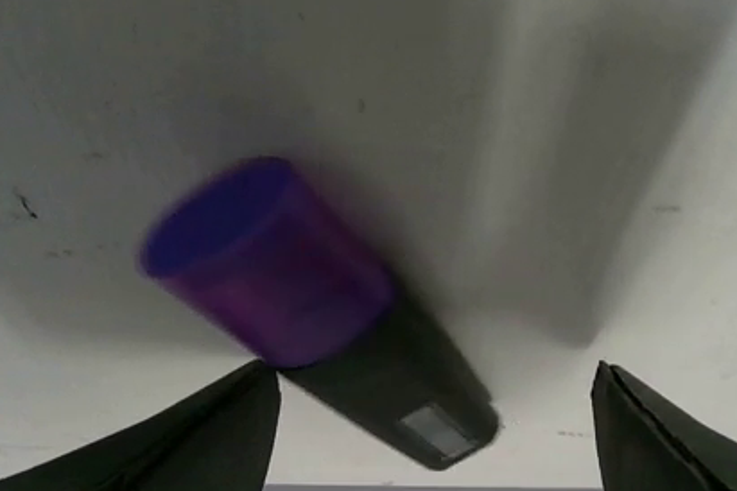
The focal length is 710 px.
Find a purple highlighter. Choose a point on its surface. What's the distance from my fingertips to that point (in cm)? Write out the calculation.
Where the fingertips would meet: pixel (433, 373), depth ≈ 14.9 cm
Purple highlighter: pixel (253, 249), depth ≈ 9.9 cm
Ahead = object depth − fingertip depth = 9.9 − 14.9 = -5.0 cm
Right of the fingertips ≈ -2.3 cm
Down from the fingertips ≈ -2.3 cm
Straight-line distance = √(ahead² + right² + down²) = √((-5.0)² + (-2.3)² + (-2.3)²) = 6.0 cm
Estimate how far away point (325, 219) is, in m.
0.108
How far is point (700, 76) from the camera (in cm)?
9.3
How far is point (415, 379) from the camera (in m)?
0.141
